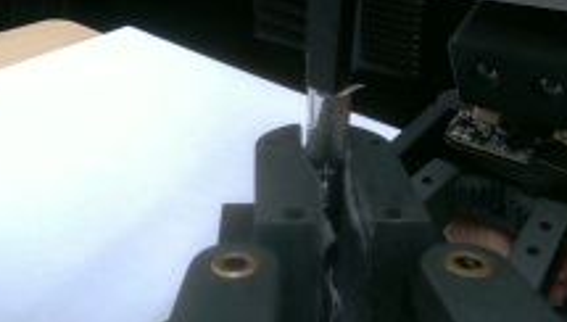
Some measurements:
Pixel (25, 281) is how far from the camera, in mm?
294 millimeters
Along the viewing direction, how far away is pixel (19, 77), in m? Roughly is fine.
0.47 meters
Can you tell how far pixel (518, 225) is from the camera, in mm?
188 millimeters
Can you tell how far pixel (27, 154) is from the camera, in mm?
383 millimeters
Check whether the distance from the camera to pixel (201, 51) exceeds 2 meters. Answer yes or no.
no
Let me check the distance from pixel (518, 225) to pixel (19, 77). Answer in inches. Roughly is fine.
16 inches
